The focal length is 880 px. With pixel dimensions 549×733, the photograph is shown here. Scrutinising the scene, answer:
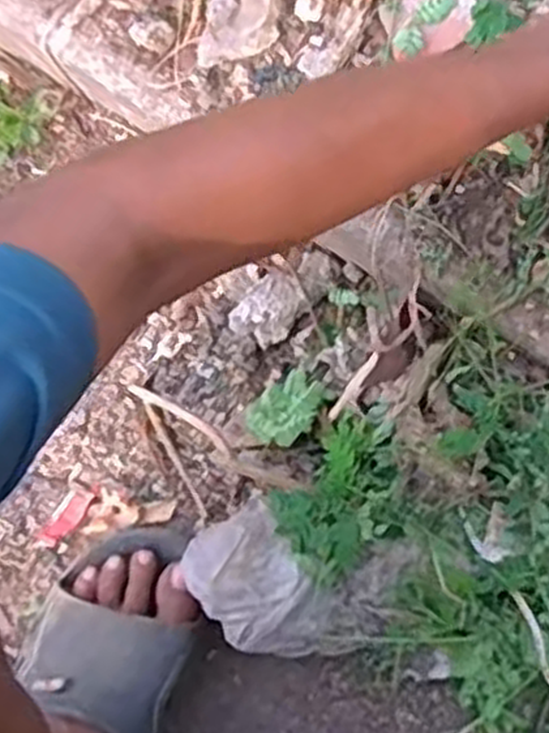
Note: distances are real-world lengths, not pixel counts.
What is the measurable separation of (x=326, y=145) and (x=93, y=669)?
0.408m

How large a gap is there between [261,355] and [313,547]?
0.150m

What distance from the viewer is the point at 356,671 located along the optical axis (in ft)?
2.064

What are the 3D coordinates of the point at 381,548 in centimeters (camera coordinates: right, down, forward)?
(7.2, 11.9, 60.3)

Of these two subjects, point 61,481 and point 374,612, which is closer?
point 374,612

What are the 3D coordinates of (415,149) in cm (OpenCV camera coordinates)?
(5.7, -8.8, 34.6)

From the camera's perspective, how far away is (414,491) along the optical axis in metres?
0.585

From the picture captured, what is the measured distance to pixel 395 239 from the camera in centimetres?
56.4

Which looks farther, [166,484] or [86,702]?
[166,484]

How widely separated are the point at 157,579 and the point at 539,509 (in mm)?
261

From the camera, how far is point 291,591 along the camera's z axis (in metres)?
0.598

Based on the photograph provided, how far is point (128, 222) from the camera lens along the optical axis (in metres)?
0.301

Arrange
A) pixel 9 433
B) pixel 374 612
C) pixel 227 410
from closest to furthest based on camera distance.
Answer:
pixel 9 433
pixel 374 612
pixel 227 410

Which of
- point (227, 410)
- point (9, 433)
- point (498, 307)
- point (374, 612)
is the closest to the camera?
point (9, 433)

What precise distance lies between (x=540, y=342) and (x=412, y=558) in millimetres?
166

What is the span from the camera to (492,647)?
0.596 metres

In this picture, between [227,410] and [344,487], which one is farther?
[227,410]

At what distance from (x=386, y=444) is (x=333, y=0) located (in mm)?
298

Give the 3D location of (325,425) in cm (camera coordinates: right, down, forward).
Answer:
(3.6, 4.0, 62.2)

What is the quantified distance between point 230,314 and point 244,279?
0.097ft

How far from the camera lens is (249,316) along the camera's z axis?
0.662 metres

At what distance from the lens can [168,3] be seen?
591mm

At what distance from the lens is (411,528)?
0.596 meters
